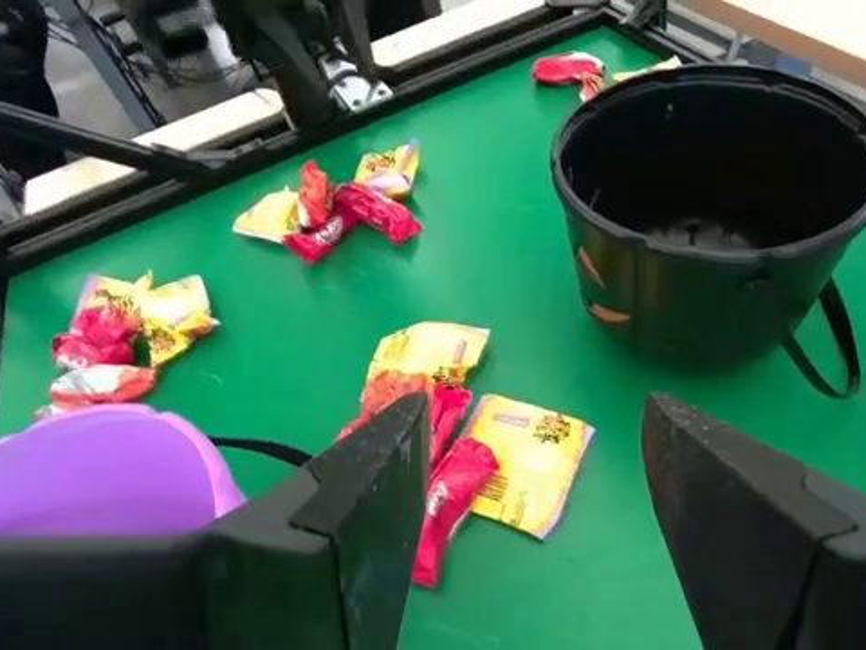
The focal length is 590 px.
how much the gripper must go left-right, up-down and front-back for touching the black bucket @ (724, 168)? In cm, please. Number only. Count left and down and forward as positive. -> -15.9, -1.2, 32.8
Give the straight-line distance between the candy @ (363, 204) and the tool tip. In cm, please. Number only. -> 44.9
